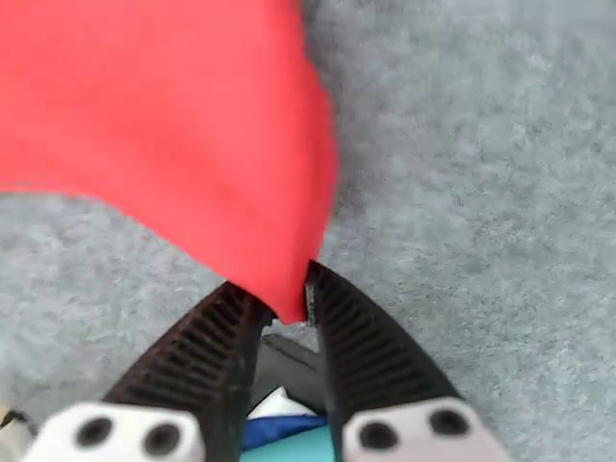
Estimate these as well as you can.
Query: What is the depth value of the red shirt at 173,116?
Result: 0.153 m
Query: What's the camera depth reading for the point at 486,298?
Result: 0.217 m
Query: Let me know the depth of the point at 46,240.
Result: 0.200 m
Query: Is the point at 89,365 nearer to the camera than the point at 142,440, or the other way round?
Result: the point at 142,440
